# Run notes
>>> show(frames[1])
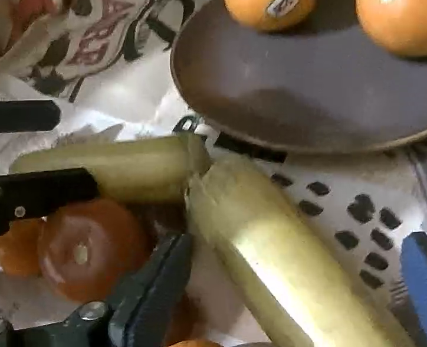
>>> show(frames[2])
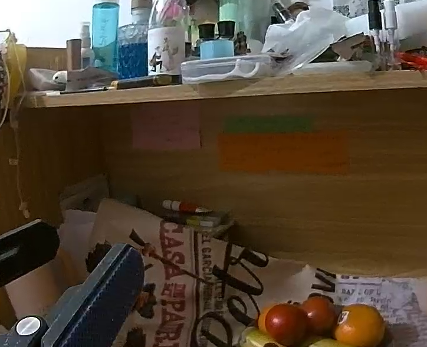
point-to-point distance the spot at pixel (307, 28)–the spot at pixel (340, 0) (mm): 111
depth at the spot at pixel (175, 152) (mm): 640
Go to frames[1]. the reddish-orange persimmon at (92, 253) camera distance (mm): 129
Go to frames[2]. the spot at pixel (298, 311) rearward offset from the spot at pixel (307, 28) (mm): 56
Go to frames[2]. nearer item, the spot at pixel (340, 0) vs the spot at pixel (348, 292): spot at pixel (340, 0)
